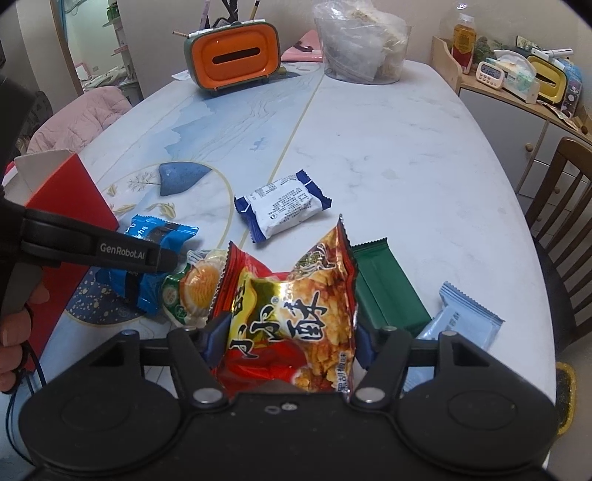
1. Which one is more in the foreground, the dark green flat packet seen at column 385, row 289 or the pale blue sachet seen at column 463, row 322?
The pale blue sachet
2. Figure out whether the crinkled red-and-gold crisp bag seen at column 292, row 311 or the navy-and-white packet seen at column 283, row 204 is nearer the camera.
The crinkled red-and-gold crisp bag
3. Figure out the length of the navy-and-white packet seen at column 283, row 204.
76 millimetres
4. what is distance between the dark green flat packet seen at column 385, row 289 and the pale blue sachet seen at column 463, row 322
65 millimetres
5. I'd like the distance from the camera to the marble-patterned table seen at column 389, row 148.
332 millimetres
